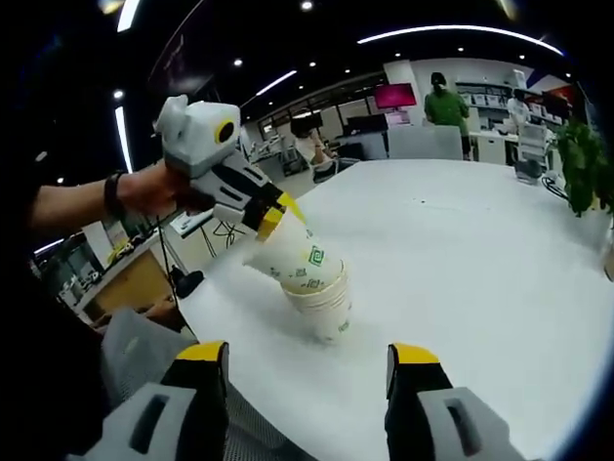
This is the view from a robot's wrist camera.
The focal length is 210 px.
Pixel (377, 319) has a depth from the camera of 25.9 cm.
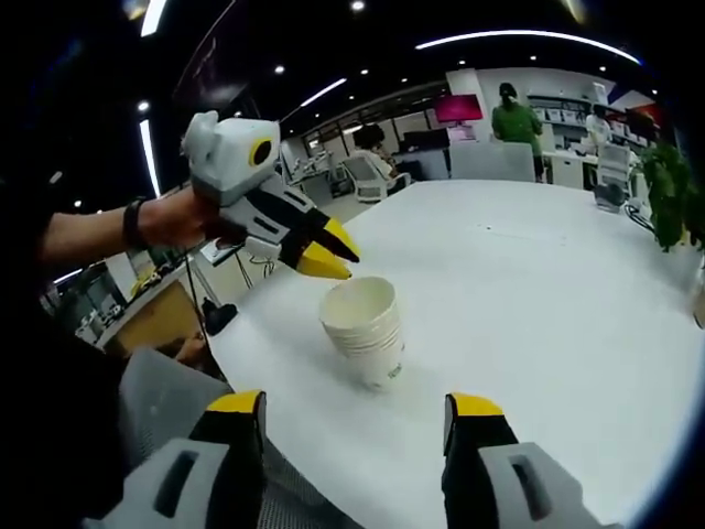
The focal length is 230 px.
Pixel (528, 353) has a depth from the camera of 21.6 cm.
